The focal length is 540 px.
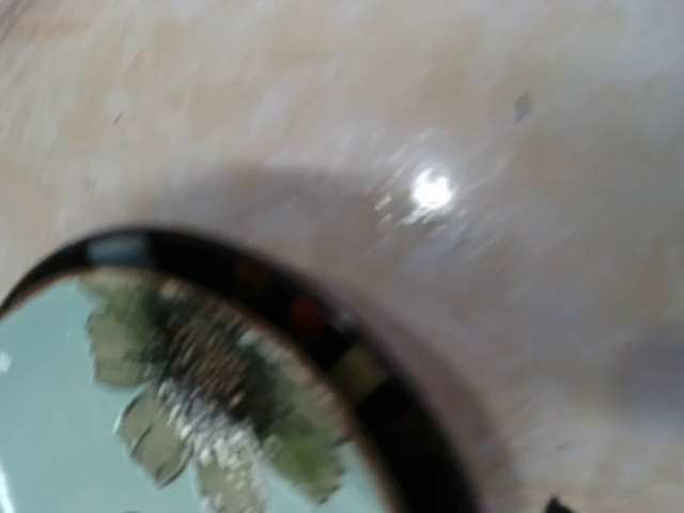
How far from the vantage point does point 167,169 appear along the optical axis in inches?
8.38

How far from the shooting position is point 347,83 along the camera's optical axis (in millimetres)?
187

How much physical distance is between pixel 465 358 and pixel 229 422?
7.5 cm

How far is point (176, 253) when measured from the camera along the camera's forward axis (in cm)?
15.8

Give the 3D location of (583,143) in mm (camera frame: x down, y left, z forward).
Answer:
(-35, -76, 158)

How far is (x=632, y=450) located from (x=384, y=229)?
105 mm

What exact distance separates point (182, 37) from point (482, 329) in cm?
16.7

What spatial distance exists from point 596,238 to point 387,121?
7.8 centimetres

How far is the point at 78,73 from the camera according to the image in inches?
9.32

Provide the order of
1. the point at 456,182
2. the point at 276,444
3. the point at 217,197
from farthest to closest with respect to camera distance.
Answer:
the point at 217,197 → the point at 456,182 → the point at 276,444

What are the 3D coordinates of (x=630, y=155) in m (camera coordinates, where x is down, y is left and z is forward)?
(-0.031, -0.089, 0.153)

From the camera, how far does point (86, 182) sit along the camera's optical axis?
9.03 inches

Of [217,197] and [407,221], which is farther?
[217,197]

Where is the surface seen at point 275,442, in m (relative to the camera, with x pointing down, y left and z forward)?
(0.052, 0.017, 0.147)

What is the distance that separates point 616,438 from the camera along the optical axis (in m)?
0.149

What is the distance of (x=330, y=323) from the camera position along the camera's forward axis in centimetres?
14.0

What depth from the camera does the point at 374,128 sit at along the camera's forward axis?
0.600 ft

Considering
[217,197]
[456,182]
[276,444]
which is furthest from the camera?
[217,197]

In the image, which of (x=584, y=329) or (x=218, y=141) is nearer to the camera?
(x=584, y=329)

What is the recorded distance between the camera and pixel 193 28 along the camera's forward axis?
0.700 ft

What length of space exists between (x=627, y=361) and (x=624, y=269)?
0.090 feet

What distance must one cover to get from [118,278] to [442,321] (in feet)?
0.336

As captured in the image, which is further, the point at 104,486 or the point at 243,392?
the point at 104,486
